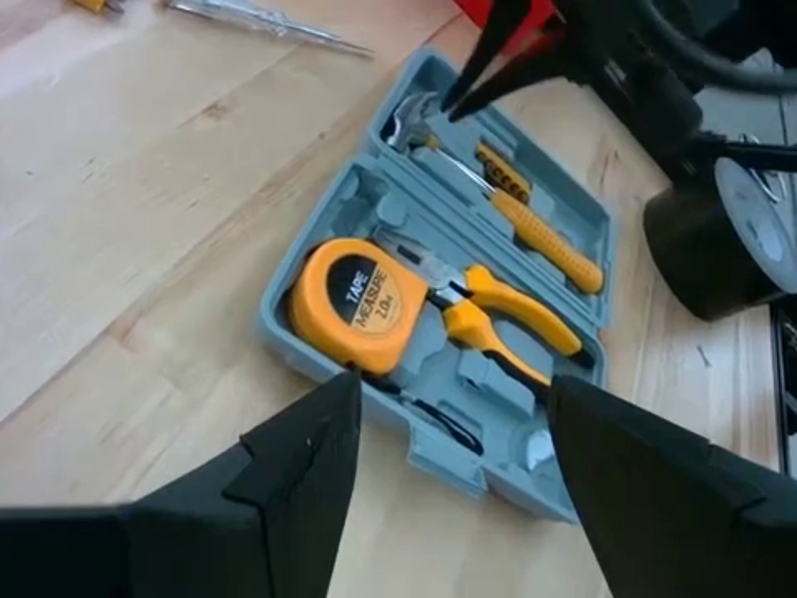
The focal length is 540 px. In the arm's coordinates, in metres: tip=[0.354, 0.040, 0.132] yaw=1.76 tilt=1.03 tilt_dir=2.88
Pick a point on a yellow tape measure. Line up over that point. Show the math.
Yellow tape measure: at (362, 306)
Spot straight below the gripper: (233, 501)
Gap right in the picture ≈ 0.034 m
Gap up in the picture ≈ 0.084 m
Picture right, in the arm's axes = (cos(yaw), sin(yaw)) = (cos(1.76), sin(1.76)) = (-0.188, 0.982)
Picture up, in the arm's axes = (-sin(yaw), cos(yaw)) = (-0.982, -0.188)
Move = gap right × picture right + gap up × picture up = 0.034 × (-0.188, 0.982) + 0.084 × (-0.982, -0.188) = (-0.089, 0.018) m
New position = tip + move = (0.354, 0.040) + (-0.089, 0.018) = (0.265, 0.058) m
Distance to move = √((-0.089)² + 0.018²) = 0.091 m
Lined up to begin with (within 0.02 m)? 0.091 ≥ 0.02, so no
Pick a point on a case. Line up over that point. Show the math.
Case: at (452, 436)
Spot straight below the gripper: (233, 501)
Gap right in the picture ≈ 0.094 m
Gap up in the picture ≈ 0.037 m
Picture right, in the arm's axes = (cos(yaw), sin(yaw)) = (cos(1.76), sin(1.76)) = (-0.188, 0.982)
Picture up, in the arm's axes = (-sin(yaw), cos(yaw)) = (-0.982, -0.188)
Move = gap right × picture right + gap up × picture up = 0.094 × (-0.188, 0.982) + 0.037 × (-0.982, -0.188) = (-0.054, 0.085) m
New position = tip + move = (0.354, 0.040) + (-0.054, 0.085) = (0.300, 0.125) m
Distance to move = √((-0.054)² + 0.085²) = 0.101 m
Lined up to begin with (within 0.02 m)? 0.101 ≥ 0.02, so no
